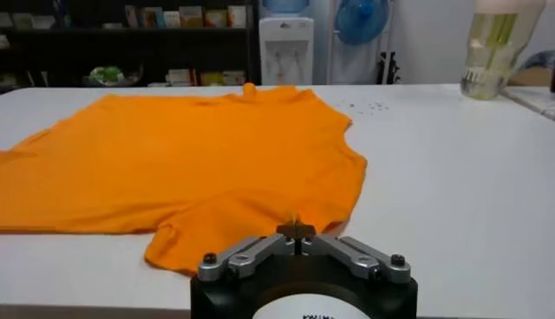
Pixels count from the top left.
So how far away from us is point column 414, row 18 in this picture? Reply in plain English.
The range from the camera to point column 414, row 18 is 69.7 inches.
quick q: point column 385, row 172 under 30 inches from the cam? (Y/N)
Y.
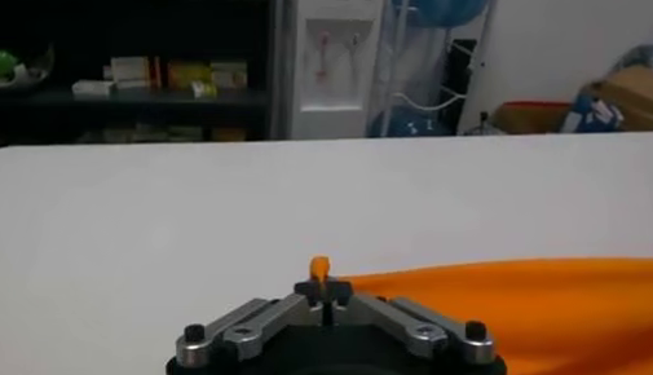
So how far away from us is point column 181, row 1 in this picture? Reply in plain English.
The range from the camera to point column 181, row 1 is 62.5 inches.
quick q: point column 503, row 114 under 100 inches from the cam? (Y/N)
Y.
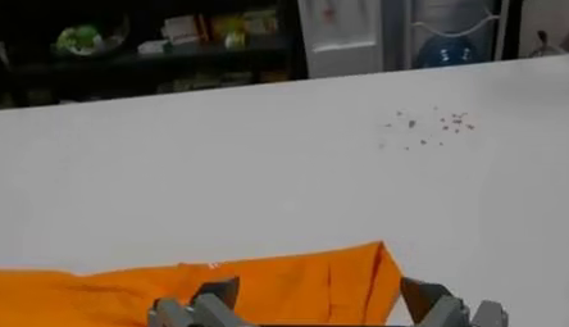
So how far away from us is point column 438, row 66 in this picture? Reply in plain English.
The range from the camera to point column 438, row 66 is 64.5 inches.
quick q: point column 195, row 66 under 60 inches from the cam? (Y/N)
N.
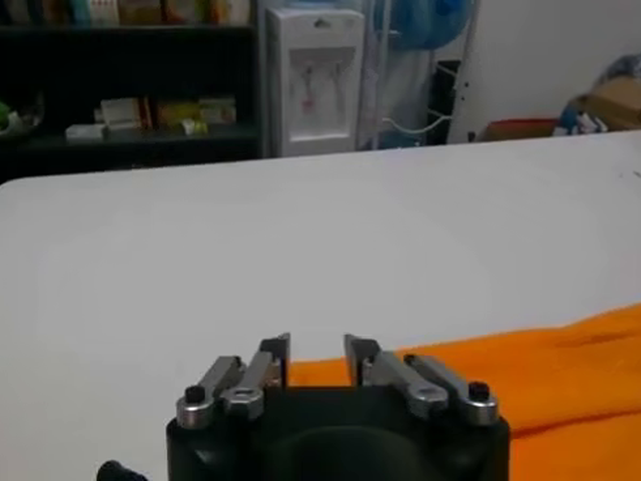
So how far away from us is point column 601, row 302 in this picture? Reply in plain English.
The range from the camera to point column 601, row 302 is 15.2 inches.
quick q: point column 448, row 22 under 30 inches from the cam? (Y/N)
N.
